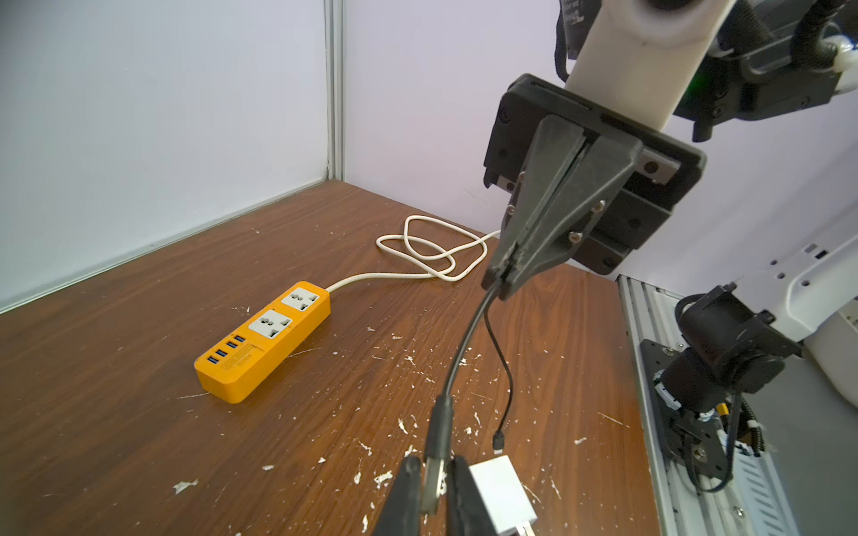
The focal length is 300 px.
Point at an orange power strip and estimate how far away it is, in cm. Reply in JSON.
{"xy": [262, 341], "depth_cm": 32.3}
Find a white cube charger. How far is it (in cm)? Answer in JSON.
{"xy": [504, 491], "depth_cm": 25.8}
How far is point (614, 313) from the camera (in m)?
0.532
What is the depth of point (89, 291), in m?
0.374
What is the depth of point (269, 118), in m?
0.567
